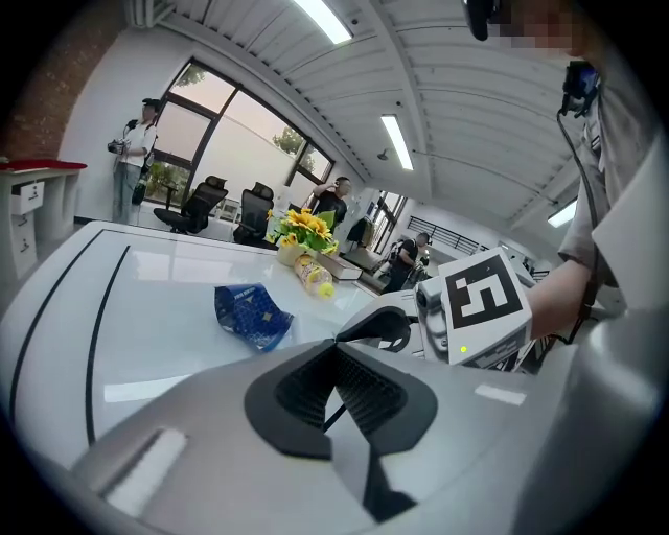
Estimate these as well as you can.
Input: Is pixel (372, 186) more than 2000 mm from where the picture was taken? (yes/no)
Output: Yes
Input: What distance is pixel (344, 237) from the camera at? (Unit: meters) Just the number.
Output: 4.16
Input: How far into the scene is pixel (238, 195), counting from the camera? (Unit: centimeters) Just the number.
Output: 251
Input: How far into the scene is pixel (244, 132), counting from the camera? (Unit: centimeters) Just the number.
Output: 199
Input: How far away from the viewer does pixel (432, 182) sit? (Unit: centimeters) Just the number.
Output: 280
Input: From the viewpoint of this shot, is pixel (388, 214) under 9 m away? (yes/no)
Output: Yes
